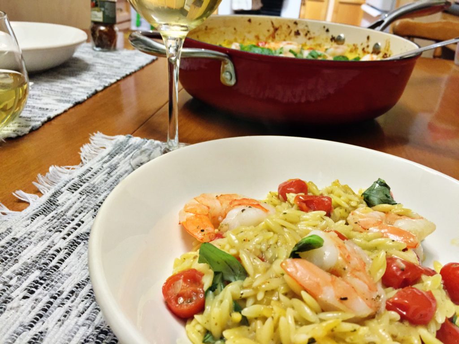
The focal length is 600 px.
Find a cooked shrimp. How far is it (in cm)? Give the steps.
Location: (337, 277)
Edges: (301, 253), (382, 308)
Apparent span = sqrt((382 - 301)^2 + (308 - 253)^2) = 98 px
Physical span: about 5.3 cm
Depth = focal length * physical span / apparent span = 600 * 5.3 / 98 = 32.4 cm
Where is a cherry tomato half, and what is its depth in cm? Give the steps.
Location: (403, 273)
Edges: (383, 275), (436, 272)
Apparent span = sqrt((436 - 383)^2 + (275 - 272)^2) = 53 px
Physical span: about 3.0 cm
Depth = focal length * physical span / apparent span = 600 * 3.0 / 53 = 34.0 cm
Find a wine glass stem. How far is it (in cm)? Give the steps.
Location: (173, 90)
Edges: (172, 149), (173, 37)
Apparent span = sqrt((173 - 172)^2 + (149 - 37)^2) = 112 px
Physical span: about 8.6 cm
Depth = focal length * physical span / apparent span = 600 * 8.6 / 112 = 46.1 cm
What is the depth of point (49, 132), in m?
0.500
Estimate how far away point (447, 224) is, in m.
0.393
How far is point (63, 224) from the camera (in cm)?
38.7
